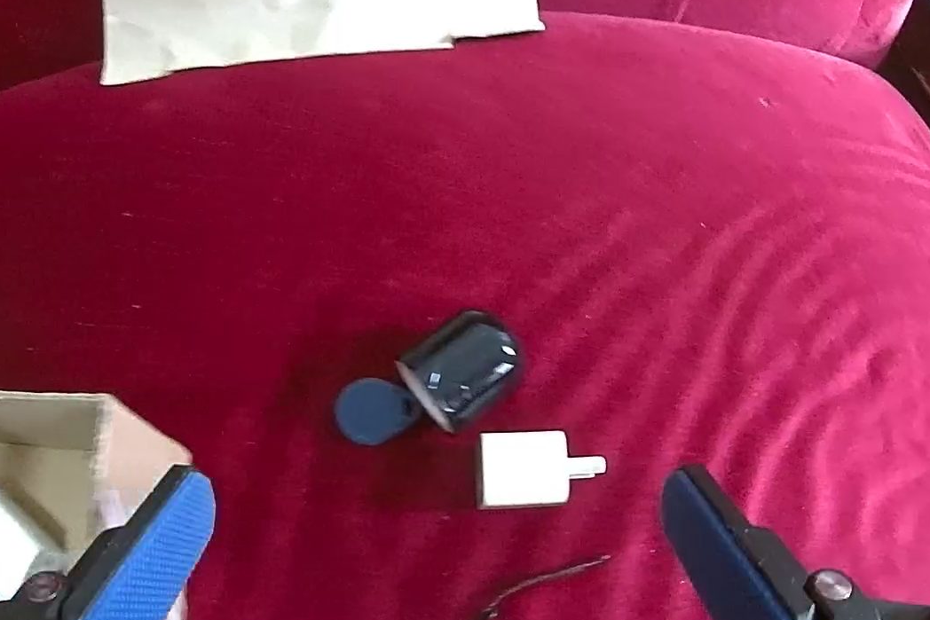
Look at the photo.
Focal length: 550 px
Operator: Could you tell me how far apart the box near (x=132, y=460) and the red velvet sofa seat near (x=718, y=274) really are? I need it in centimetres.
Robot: 26.7 centimetres
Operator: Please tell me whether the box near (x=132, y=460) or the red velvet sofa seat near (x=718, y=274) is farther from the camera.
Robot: the red velvet sofa seat
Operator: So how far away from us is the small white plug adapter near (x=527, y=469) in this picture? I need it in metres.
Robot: 0.182 metres
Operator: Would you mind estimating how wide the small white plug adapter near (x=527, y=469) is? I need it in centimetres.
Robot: 2.6 centimetres
